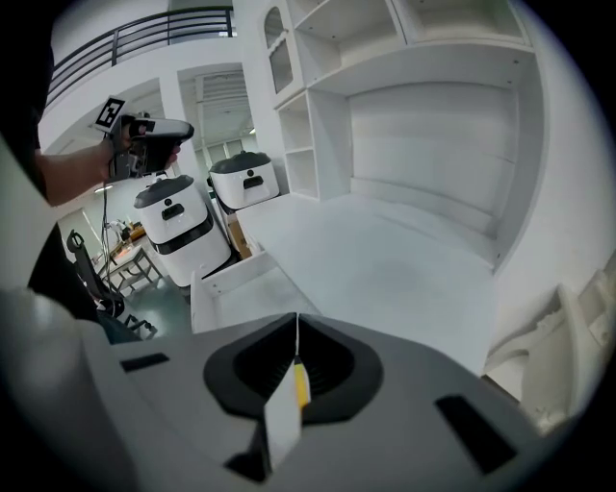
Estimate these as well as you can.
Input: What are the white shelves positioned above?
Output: The white shelves are above the white desktop.
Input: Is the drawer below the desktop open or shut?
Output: It is open.
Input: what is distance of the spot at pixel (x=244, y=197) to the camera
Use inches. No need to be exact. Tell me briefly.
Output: Estimated at 42 inches.
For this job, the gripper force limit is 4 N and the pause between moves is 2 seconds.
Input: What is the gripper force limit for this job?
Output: The gripper force limit is 4 N.
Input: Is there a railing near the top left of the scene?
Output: Yes, there is.
